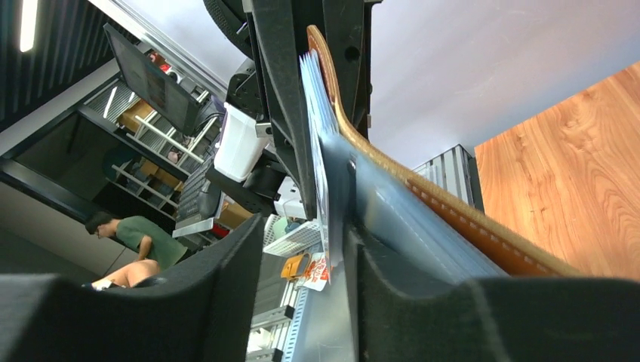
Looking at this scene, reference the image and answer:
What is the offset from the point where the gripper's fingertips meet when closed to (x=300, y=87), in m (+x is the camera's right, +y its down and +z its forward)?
(-0.003, -0.065, 0.014)

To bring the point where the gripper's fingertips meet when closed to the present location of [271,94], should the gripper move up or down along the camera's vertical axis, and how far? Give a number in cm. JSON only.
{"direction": "up", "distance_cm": 7.3}

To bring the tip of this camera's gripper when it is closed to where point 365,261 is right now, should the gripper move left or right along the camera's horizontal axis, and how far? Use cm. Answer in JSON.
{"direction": "right", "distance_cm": 2.0}

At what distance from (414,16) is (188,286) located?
62.0cm

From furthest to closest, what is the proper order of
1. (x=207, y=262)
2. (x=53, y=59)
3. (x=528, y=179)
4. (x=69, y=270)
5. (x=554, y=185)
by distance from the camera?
1. (x=69, y=270)
2. (x=53, y=59)
3. (x=528, y=179)
4. (x=554, y=185)
5. (x=207, y=262)

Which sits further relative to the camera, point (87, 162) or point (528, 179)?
point (87, 162)

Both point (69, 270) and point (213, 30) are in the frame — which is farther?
point (69, 270)

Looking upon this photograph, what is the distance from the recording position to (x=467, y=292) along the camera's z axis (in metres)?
0.034

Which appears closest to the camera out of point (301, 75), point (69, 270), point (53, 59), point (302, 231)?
point (301, 75)

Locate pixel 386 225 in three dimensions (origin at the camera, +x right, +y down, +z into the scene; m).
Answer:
(0.021, 0.015, 0.101)

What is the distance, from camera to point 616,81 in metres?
0.517

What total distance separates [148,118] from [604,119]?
4573 millimetres

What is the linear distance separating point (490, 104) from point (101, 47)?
183.44 inches

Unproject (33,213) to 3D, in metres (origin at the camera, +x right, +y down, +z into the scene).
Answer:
(-3.078, 0.368, 3.491)

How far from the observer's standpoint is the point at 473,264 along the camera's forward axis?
77 mm

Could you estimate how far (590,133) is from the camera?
0.497 metres

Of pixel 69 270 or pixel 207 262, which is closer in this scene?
pixel 207 262

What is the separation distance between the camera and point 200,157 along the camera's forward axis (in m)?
4.508

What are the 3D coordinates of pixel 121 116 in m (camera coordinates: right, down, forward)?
(-2.489, -0.796, 4.095)

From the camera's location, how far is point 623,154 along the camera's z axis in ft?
1.448

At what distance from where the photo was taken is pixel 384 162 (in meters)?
0.100

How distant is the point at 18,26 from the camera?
9.022 ft

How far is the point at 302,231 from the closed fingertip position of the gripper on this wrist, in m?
0.754

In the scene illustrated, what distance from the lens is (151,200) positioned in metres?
4.418

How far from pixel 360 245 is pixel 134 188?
4.916 meters

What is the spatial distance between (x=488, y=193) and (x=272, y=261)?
0.805 metres

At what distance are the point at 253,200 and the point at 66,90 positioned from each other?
456.4 centimetres
